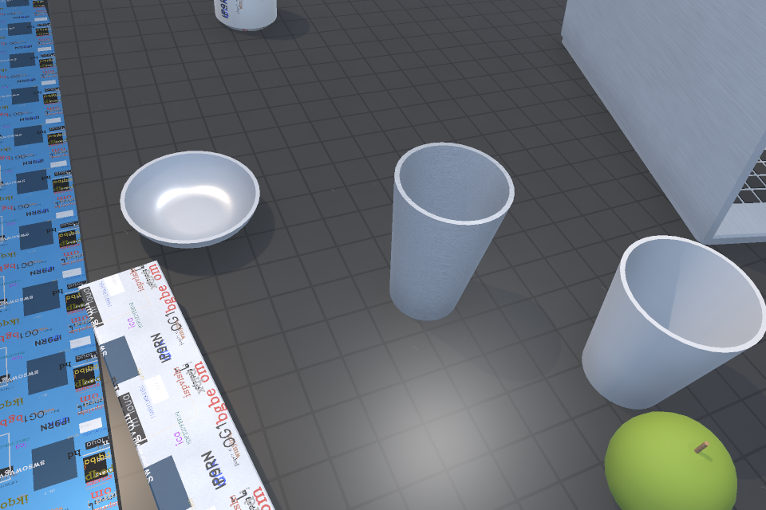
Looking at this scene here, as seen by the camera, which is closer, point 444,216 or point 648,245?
point 648,245

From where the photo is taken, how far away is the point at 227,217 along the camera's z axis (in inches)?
17.86

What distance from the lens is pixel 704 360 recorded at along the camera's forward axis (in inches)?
12.57

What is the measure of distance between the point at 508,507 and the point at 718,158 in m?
0.317

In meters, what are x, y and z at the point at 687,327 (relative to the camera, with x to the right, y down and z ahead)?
(0.204, 0.048, 0.388)

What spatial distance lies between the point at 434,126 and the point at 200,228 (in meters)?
0.252

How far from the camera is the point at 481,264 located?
18.04 inches

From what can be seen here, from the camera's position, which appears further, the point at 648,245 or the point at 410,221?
the point at 648,245

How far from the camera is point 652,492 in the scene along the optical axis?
0.303 m

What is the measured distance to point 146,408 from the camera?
0.312m

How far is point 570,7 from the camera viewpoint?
66.9cm

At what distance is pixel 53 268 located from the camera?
1503 mm

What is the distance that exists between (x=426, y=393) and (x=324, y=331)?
0.082 m

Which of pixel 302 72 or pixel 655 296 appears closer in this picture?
pixel 655 296

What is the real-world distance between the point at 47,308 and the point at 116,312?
1269mm

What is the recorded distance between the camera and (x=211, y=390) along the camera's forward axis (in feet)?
1.059

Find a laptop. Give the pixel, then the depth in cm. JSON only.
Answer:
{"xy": [685, 100], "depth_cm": 48.6}

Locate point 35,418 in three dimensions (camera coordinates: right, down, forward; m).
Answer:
(-0.747, 0.352, 1.246)
